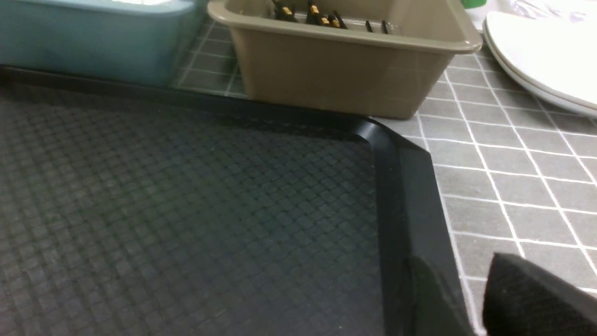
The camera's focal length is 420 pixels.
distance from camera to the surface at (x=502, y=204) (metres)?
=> about 0.333 m
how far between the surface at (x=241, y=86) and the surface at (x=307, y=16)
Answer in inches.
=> about 7.6 in
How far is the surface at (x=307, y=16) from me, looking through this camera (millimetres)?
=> about 565 mm
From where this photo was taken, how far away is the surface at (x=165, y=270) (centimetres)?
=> about 25.2 cm
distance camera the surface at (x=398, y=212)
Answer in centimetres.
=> about 27.8 cm
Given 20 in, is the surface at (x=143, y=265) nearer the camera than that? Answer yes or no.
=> yes
